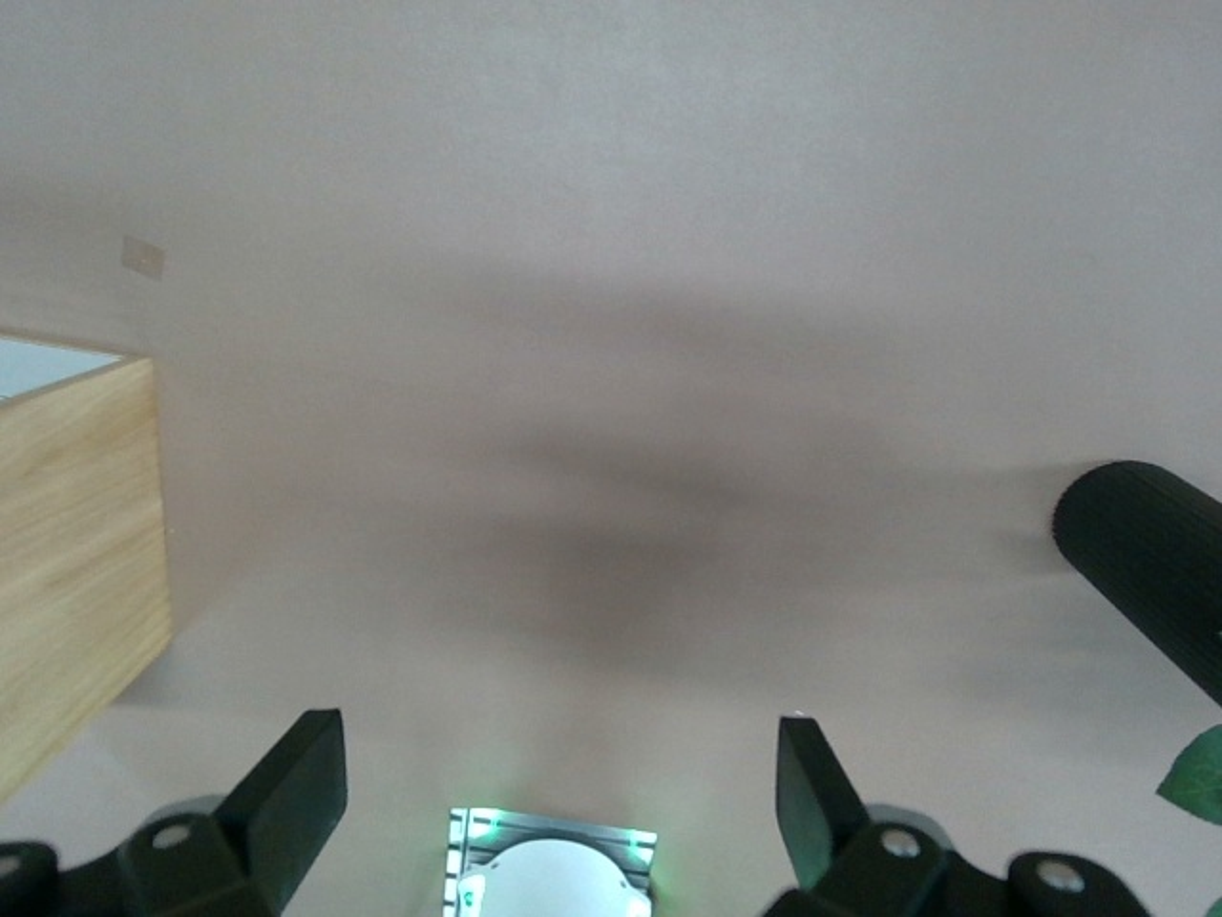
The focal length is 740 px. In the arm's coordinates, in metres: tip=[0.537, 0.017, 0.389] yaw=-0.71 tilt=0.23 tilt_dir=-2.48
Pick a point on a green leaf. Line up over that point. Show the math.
Green leaf: at (1190, 788)
Going straight down, the gripper lands at: (620, 361)
Error right in the image ~ 0.281 m
Error up in the image ~ -0.158 m
Image right, in the arm's axes = (cos(yaw), sin(yaw)) = (cos(-0.71), sin(-0.71)) = (0.758, -0.652)
Image up, in the arm's axes = (-sin(yaw), cos(yaw)) = (0.652, 0.758)
Move = error right * image right + error up * image up = 0.281 * (0.758, -0.652) + (-0.158) * (0.652, 0.758) = (0.110, -0.303) m
New position = tip + move = (0.537, 0.017) + (0.110, -0.303) = (0.647, -0.286) m
Length of the move = sqrt(0.110**2 + (-0.303)**2) = 0.322 m
Lined up before the move (within 0.02 m)? 0.322 >= 0.02, so no
